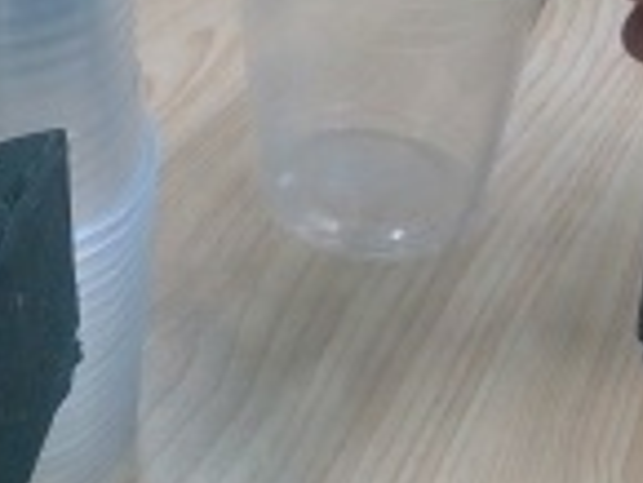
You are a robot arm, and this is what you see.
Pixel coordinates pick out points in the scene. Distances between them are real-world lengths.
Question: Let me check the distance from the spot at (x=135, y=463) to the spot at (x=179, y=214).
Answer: 98 mm

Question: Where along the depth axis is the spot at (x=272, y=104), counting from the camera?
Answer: 185 mm

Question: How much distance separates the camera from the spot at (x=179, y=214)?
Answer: 321 mm

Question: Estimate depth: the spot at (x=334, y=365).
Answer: 284 mm

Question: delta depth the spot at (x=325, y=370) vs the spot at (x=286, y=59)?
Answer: 106 mm

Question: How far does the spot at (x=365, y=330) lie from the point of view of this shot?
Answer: 296 mm

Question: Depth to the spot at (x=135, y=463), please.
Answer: 248 mm

